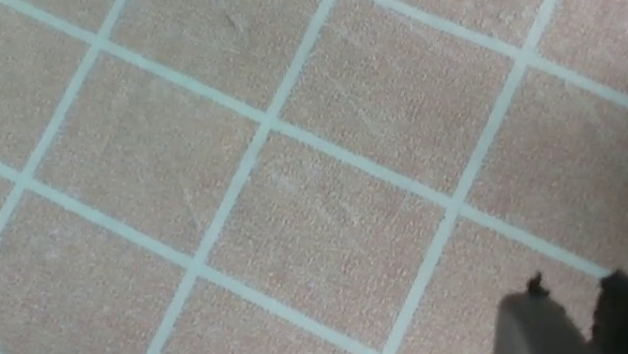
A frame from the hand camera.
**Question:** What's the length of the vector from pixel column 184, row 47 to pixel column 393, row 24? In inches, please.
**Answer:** around 2.1 inches

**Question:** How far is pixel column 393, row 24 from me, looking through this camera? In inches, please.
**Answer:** around 9.6 inches

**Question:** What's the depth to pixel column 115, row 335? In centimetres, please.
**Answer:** around 22.8 centimetres

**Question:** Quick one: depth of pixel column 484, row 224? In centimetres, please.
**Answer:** around 23.5 centimetres

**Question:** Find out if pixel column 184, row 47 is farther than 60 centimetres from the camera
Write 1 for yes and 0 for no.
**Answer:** 0

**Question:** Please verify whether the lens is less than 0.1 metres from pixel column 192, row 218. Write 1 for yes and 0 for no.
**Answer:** 0

